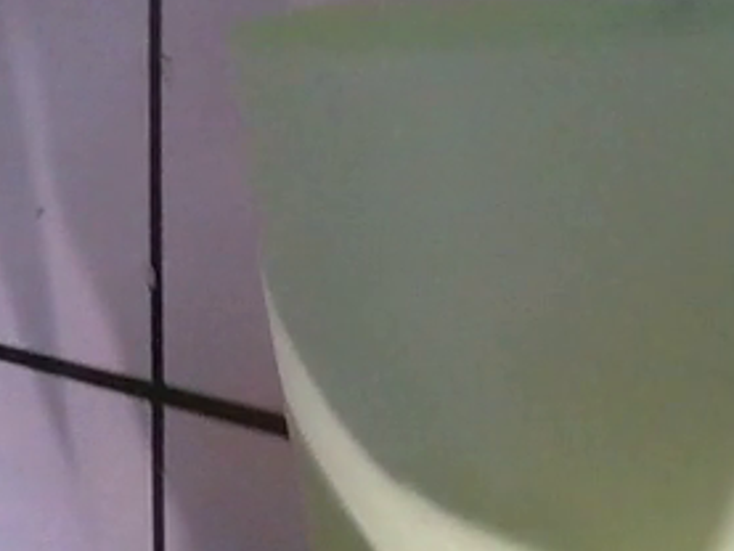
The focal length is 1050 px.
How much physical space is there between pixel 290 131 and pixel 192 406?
0.053 meters

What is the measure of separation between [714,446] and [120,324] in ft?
0.392

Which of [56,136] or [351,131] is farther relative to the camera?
[56,136]

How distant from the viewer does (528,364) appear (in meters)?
0.129

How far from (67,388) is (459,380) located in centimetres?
10.4

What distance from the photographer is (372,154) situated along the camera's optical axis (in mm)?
148

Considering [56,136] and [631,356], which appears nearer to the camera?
[631,356]

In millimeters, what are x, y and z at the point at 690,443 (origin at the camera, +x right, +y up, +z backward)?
(36, -19, -113)

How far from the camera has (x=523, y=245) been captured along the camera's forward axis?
0.129 meters

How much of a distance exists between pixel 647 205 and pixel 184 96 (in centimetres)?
9.0

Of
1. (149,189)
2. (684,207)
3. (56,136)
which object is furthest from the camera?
(56,136)

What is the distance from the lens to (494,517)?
0.439 ft

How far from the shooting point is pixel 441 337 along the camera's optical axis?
13.9 centimetres

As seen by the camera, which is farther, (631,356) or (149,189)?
(149,189)

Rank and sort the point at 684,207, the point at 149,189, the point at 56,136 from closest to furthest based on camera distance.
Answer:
the point at 684,207, the point at 149,189, the point at 56,136

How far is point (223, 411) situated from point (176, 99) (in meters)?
0.053

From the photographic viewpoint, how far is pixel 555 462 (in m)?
0.127

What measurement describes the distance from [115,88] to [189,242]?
35 millimetres

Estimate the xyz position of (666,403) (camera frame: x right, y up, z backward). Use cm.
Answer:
(3.4, -1.4, -11.6)

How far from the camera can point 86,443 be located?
0.207 m

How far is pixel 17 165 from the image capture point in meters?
0.222

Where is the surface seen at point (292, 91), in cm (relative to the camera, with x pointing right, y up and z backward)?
(-1.1, 2.7, -16.0)

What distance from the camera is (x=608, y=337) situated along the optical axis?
12.1cm
